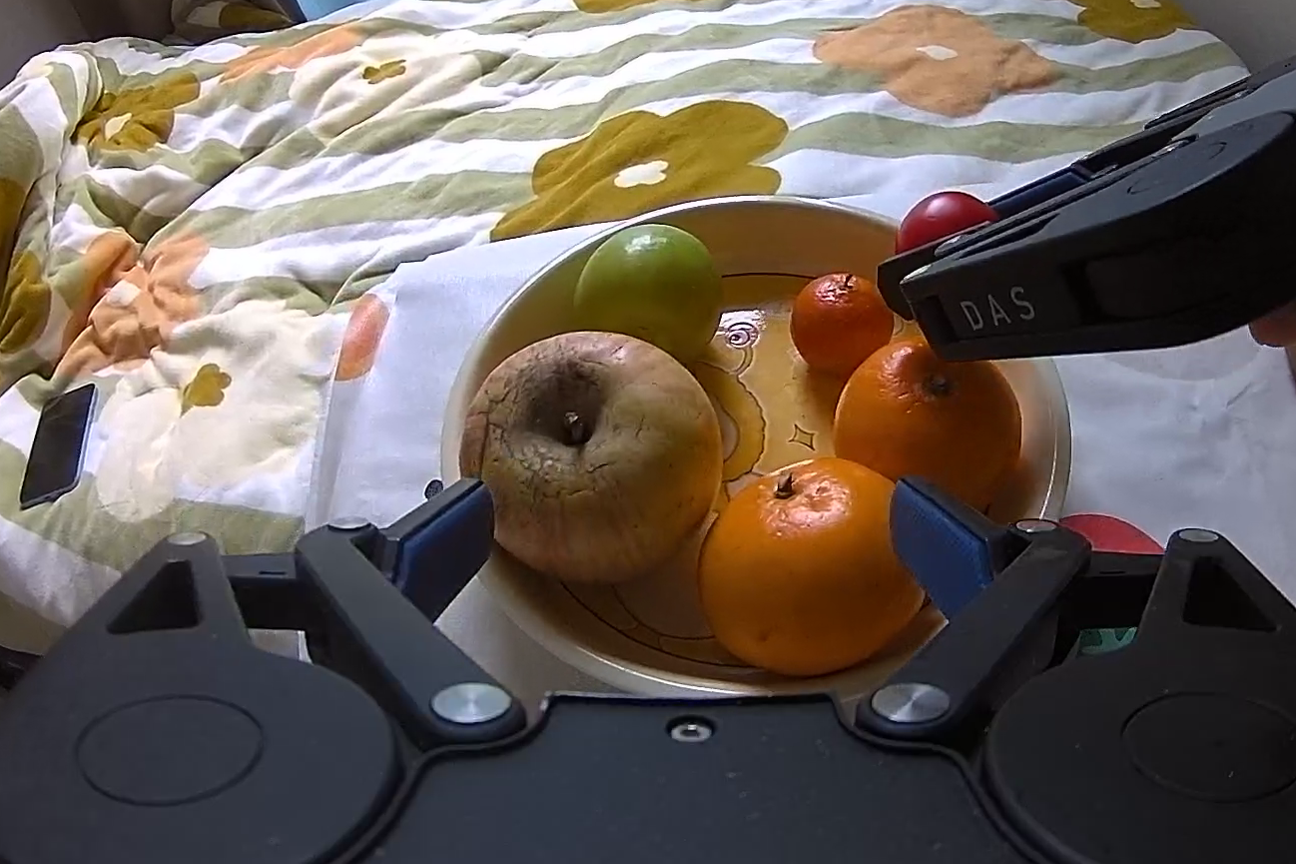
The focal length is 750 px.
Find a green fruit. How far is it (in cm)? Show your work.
Position in the image: (650, 278)
Edges: (584, 264), (721, 308)
Span in pixels = sqrt((721 - 584)^2 + (308 - 264)^2) = 144 px
Physical span: about 5.0 cm
Depth = focal length * physical span / span in pixels = 750 * 5.0 / 144 = 26.0 cm
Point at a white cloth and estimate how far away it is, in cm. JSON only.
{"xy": [1204, 477], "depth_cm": 22.0}
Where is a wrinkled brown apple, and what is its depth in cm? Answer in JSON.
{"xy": [595, 452], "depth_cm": 18.1}
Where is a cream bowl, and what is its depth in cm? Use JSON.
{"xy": [515, 318], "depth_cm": 26.0}
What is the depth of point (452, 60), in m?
0.90
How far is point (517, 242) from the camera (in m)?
0.36
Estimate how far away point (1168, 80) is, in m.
0.74
